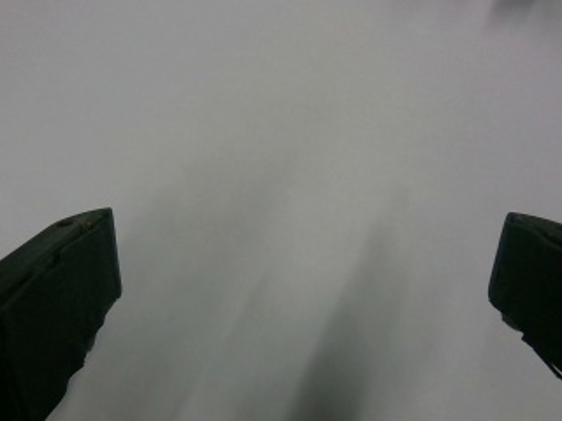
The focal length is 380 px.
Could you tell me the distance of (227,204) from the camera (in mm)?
166

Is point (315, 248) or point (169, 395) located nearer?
point (169, 395)

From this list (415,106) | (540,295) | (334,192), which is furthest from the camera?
(415,106)

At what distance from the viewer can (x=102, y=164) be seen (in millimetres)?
171

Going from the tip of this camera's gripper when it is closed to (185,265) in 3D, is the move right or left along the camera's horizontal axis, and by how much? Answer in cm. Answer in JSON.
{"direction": "left", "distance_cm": 4.4}

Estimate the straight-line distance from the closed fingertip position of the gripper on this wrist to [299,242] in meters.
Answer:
0.046

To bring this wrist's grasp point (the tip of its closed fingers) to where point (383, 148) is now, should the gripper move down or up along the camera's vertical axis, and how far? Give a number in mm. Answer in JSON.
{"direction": "up", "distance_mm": 38}

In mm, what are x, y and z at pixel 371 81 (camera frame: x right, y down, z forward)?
(48, -69, 205)

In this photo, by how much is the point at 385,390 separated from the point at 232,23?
0.666 feet

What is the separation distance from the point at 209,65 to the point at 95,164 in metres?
0.080

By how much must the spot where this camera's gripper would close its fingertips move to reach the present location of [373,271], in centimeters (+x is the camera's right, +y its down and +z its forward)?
(3.1, 1.7, 4.2)

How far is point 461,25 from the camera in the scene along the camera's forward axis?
9.16 inches

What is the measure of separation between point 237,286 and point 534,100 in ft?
0.612

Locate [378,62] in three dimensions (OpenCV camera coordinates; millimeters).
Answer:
(54, -82, 212)

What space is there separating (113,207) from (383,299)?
118 millimetres

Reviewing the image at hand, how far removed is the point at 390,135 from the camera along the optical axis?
189 mm

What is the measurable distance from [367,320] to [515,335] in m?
0.057

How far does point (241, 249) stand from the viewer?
0.156 meters

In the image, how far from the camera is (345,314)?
0.147m

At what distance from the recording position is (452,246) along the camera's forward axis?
0.538 ft

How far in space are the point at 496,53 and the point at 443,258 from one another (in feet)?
0.456

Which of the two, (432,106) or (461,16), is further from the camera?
(461,16)

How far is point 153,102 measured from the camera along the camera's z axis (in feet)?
0.623

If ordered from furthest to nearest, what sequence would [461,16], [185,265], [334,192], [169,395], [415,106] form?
[461,16], [415,106], [334,192], [185,265], [169,395]

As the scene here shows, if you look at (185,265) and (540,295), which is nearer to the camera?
(540,295)

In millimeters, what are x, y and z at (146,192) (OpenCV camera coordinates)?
(-59, -8, 166)

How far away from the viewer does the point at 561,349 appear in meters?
0.075
